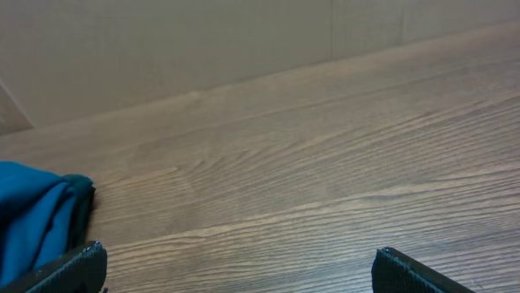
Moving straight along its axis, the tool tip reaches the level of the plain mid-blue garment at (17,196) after 5.5 in.
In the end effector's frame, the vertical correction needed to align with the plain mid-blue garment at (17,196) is 2.8 in down.
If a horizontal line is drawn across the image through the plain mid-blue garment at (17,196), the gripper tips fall below it.
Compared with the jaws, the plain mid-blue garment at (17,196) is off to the left.
